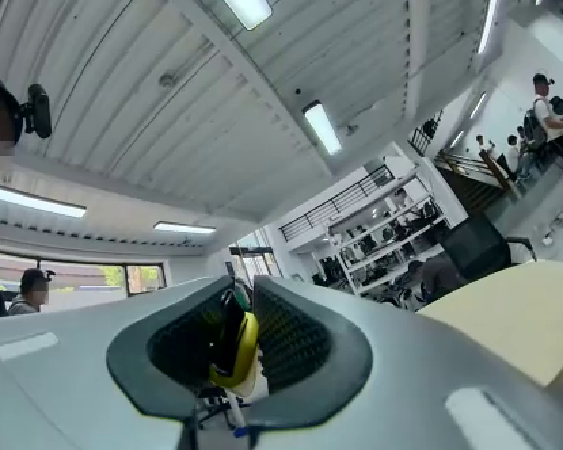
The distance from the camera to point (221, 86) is 1.4 m.
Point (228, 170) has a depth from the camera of 2.7 m.
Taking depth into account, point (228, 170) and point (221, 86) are 1.3 m apart.
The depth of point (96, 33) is 0.6 m.
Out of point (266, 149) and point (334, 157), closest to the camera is point (266, 149).
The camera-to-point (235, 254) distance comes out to 6.2 m.
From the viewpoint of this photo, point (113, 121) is 1.2 m away.
